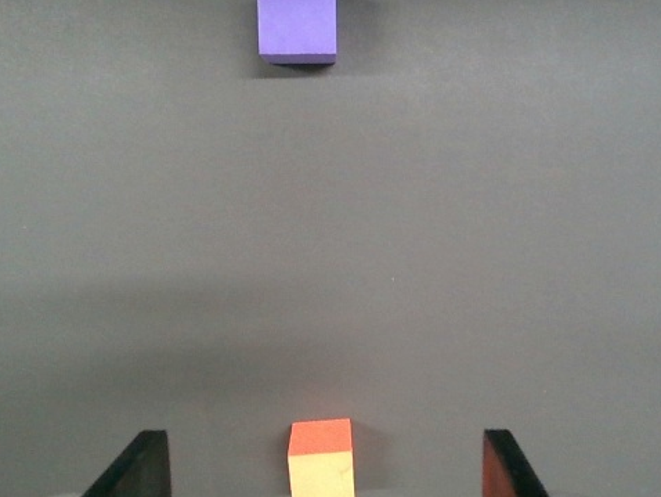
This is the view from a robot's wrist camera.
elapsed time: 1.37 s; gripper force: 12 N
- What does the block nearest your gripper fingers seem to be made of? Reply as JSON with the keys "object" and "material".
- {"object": "block", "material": "painted wood"}
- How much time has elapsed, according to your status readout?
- The elapsed time is 1.37 s.
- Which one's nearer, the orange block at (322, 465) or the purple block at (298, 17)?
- The purple block, I think.
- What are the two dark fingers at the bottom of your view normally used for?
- They are normally used for gripping and holding objects.
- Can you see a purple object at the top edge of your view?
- Yes, there is a purple object at the top edge of my view.
